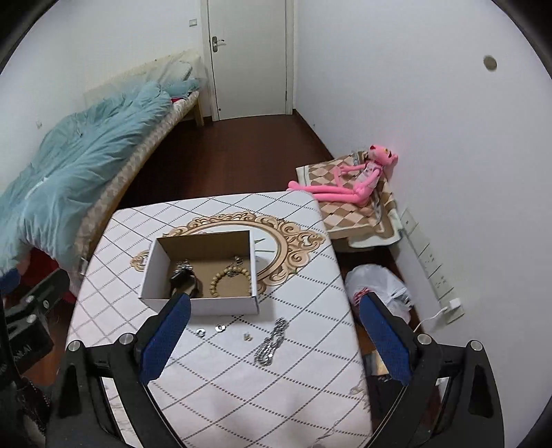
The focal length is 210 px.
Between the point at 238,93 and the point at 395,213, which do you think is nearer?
the point at 395,213

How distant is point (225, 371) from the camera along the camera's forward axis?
0.26 meters

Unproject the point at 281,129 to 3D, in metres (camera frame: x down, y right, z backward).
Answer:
(-1.044, 0.067, -1.945)

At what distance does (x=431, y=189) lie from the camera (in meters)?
0.54

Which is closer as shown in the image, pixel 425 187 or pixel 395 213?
pixel 425 187

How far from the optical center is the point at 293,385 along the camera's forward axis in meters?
0.25

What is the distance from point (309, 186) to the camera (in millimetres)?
887

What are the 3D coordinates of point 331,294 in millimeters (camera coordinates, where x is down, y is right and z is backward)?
(102, 96, -344)

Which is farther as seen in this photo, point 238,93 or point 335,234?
point 238,93

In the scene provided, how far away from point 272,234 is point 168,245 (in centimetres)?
20.5

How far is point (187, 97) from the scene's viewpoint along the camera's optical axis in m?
1.43

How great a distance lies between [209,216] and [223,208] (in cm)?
3.8

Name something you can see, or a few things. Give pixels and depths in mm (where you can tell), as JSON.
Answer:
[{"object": "tiny stud", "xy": [247, 337], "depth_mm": 298}, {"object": "blue duvet", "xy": [76, 155]}, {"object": "patterned table", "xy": [242, 379], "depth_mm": 253}, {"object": "silver brooch", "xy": [185, 266]}, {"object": "silver chain", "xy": [271, 343]}, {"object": "beaded bracelet", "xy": [224, 279]}]

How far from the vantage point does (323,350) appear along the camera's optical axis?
0.28m

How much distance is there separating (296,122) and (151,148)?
64.37 inches

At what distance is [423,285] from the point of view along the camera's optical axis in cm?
61.4

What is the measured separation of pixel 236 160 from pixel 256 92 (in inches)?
44.53

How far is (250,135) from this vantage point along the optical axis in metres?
1.85
